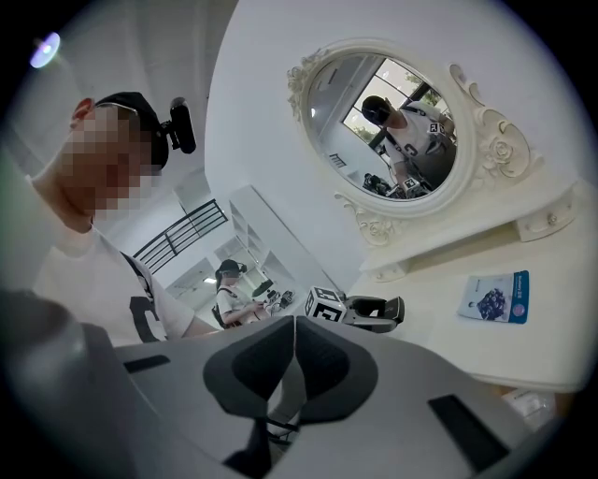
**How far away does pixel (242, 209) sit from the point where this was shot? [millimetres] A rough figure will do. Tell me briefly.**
Roughly 1201 millimetres.

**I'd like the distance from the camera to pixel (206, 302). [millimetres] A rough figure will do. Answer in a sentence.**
Pixel (206, 302) sits about 3479 millimetres away.

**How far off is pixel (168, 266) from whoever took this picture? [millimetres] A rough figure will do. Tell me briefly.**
Depth: 2524 millimetres.

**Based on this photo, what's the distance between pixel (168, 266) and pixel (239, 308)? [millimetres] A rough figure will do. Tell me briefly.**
2772 millimetres

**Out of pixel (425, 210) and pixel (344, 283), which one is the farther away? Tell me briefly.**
Pixel (344, 283).

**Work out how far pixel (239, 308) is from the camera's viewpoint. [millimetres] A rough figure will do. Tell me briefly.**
Roughly 1089 millimetres.

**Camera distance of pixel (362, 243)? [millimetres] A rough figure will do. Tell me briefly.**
675 millimetres, roughly.

